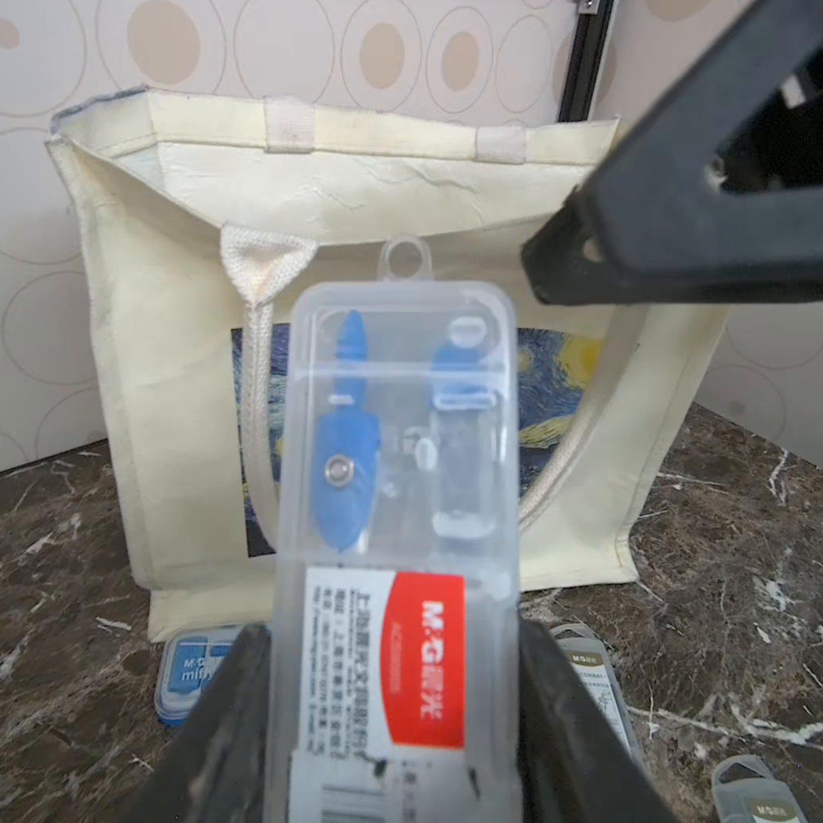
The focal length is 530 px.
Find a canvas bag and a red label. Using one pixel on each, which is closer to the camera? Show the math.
Canvas bag: pixel (276, 189), depth ≈ 38.4 cm
Red label: pixel (423, 679), depth ≈ 8.2 cm
Comparison: 8.2 < 38.4
Answer: red label
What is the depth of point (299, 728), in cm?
8.1
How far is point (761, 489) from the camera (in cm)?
51.2
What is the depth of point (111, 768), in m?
0.28
